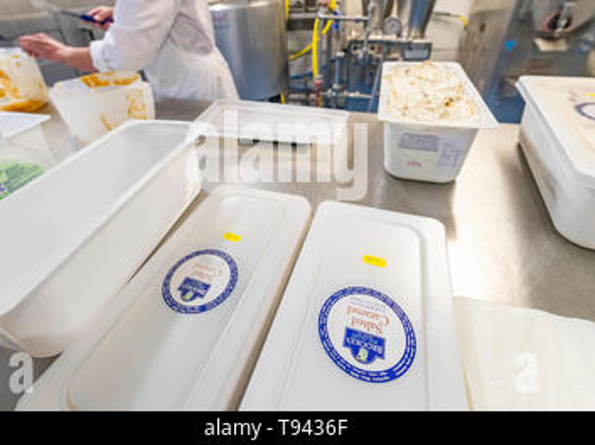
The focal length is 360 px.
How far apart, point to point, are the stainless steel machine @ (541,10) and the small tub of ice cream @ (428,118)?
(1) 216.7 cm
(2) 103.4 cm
2
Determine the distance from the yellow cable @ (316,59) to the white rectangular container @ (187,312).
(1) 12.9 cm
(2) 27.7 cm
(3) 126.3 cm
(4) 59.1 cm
3
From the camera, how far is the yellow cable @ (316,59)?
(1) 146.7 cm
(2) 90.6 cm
1
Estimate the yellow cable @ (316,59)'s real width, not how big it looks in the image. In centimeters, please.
2.1 cm
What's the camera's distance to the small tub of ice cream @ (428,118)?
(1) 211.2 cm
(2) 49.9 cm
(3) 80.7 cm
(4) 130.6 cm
2
